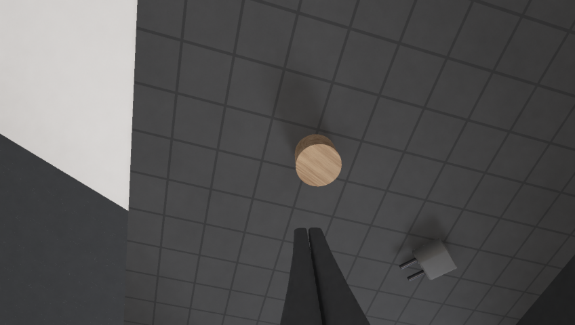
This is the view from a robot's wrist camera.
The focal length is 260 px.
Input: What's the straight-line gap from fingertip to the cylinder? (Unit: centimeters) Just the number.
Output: 8.7
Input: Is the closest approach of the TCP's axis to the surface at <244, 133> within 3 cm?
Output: no
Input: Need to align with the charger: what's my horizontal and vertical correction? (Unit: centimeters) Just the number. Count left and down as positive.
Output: -13.1, +10.5
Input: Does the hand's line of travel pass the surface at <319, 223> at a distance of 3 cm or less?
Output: no
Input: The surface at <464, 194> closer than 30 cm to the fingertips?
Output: yes
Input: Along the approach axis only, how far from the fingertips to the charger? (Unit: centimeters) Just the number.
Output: 9.5
